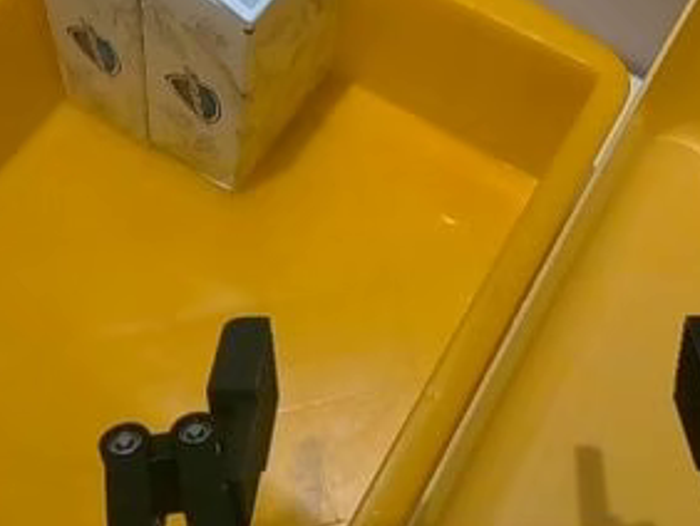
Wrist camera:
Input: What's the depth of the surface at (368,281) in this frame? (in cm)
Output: 32.3 centimetres
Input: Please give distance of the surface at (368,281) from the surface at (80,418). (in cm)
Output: 9.7 centimetres
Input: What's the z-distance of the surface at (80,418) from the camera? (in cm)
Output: 30.1 centimetres
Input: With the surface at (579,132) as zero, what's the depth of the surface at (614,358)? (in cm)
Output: 4.7 centimetres
